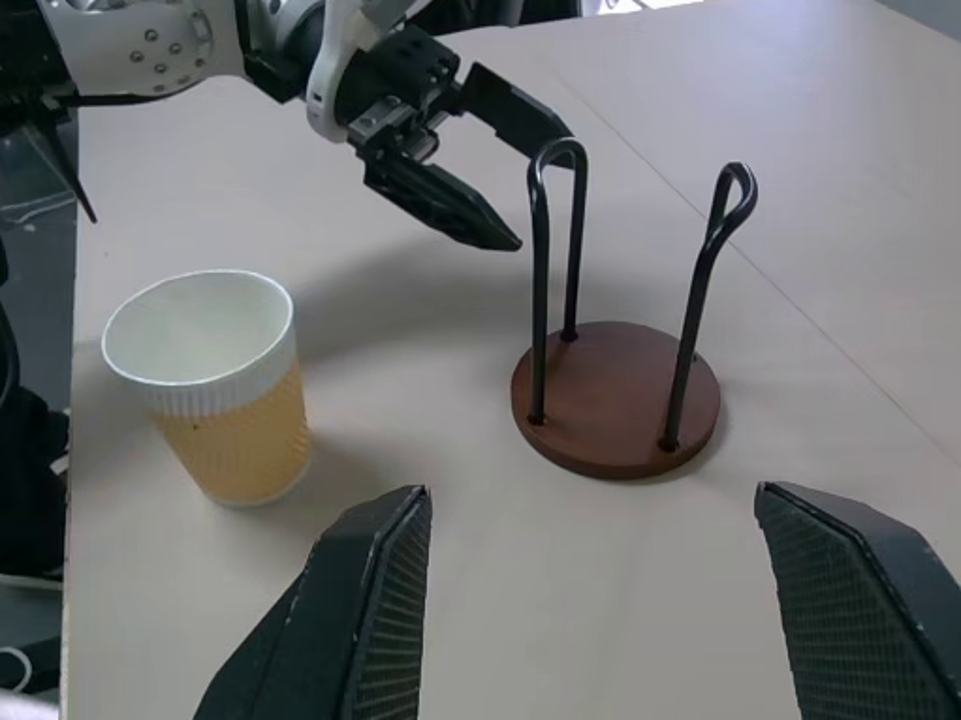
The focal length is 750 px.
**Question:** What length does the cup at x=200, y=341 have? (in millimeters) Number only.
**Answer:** 97

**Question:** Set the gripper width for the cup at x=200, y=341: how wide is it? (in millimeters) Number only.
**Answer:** 58

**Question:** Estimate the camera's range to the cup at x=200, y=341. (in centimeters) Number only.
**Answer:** 30.9

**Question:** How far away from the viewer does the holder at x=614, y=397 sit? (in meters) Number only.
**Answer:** 0.370

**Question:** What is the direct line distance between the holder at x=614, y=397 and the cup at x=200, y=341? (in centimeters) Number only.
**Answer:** 19.2

